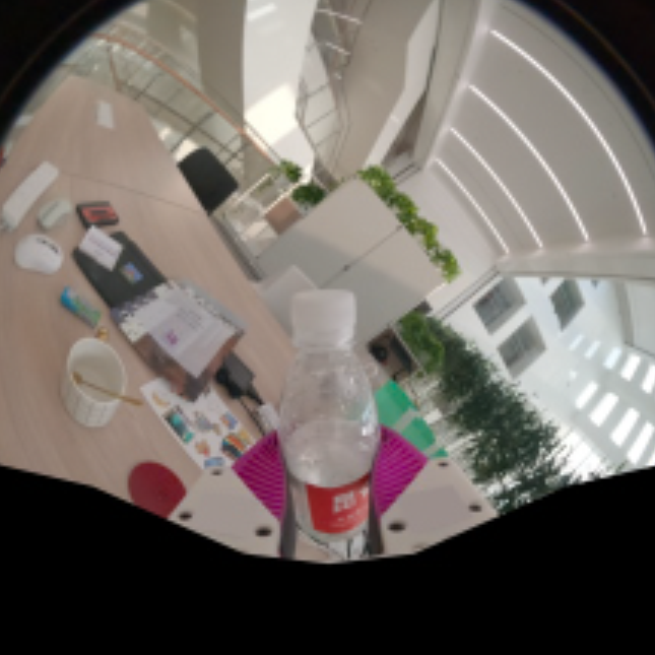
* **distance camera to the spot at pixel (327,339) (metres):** 0.104
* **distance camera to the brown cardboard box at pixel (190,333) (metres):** 0.454
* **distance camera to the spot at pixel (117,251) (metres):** 0.363
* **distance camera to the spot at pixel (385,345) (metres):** 2.969
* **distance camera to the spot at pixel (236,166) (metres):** 3.676
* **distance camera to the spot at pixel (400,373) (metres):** 3.009
